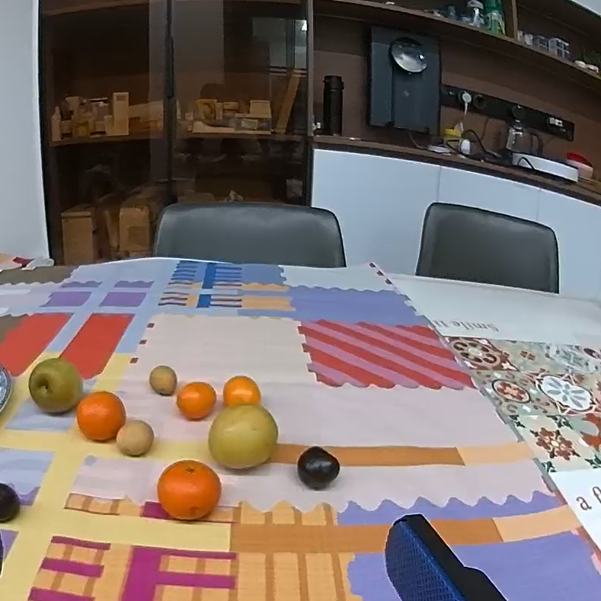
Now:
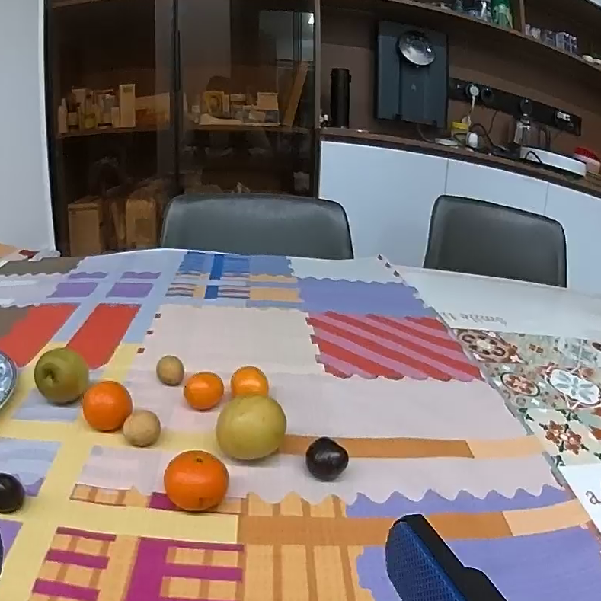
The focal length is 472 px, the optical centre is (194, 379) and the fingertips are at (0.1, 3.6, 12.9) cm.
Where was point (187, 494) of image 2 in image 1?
[180, 503]
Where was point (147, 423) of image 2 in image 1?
[140, 433]
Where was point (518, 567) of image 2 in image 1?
[509, 571]
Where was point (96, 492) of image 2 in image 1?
[90, 501]
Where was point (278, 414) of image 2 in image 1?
[269, 424]
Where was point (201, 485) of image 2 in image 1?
[193, 494]
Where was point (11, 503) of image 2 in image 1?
[6, 513]
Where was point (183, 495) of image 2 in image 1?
[175, 504]
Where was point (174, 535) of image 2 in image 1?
[167, 543]
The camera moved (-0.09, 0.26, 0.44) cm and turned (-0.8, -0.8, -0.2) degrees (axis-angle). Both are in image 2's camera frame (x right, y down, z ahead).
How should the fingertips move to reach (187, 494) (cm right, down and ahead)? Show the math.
Match in image 1: (180, 503)
Lens distortion: small
Without the rotation = (180, 503) rotated by (0.8, 0.8, 0.2) degrees = (186, 496)
Parallax in y = 496 - 494 = 2 px, too small to triangulate
Estimated depth ≈ 28.6 cm
Right of the camera ≈ -0.4 cm
Down from the camera ≈ 7.2 cm
From the fingertips = (right, down, depth) - fingertips = (-0.4, 7.2, 28.6) - (0.1, 3.6, 12.9) = (-0.5, 3.6, 15.7) cm
If I closed now, would that point be between the fingertips? no
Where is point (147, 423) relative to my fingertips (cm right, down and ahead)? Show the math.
Match in image 1: (140, 433)
Lens distortion: small
Without the rotation = (140, 433) rotated by (0.8, 0.8, 0.2) degrees = (147, 426)
Parallax in y = 426 - 423 = 3 px, too small to triangulate
Estimated depth ≈ 34.9 cm
Right of the camera = (x - centre x) * depth / focal length = (147 - 194) * 34.9 / 472 = -3.5 cm
Down from the camera = (y - centre y) * depth / focal length = (423 - 379) * 34.9 / 472 = 3.3 cm
From the fingertips = (right, down, depth) - fingertips = (-3.5, 3.3, 34.9) - (0.1, 3.6, 12.9) = (-3.6, -0.3, 22.0) cm
If I closed now, would that point be between the fingertips? no
